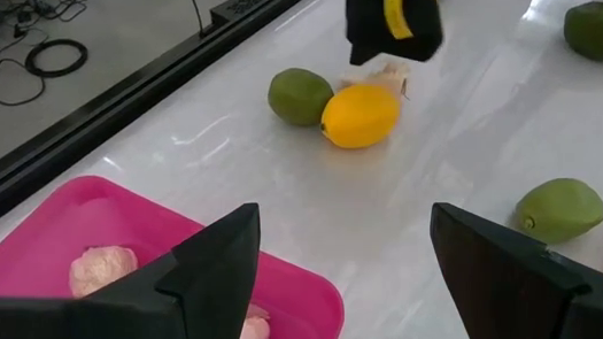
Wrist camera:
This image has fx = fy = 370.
- A person stands across from the camera looking straight at it. To that person, is the dark green oval toy fruit @ (600, 27) on the left or right side of the yellow fruit @ (362, 109)?
- left
- After mirroring the image left-to-right, which would appear higher, the dark green oval toy fruit @ (600, 27) or the yellow fruit @ (362, 109)?
- the dark green oval toy fruit
- To drag the dark green oval toy fruit @ (600, 27) away from the yellow fruit @ (362, 109), should I pull it rightward in the picture?
- yes
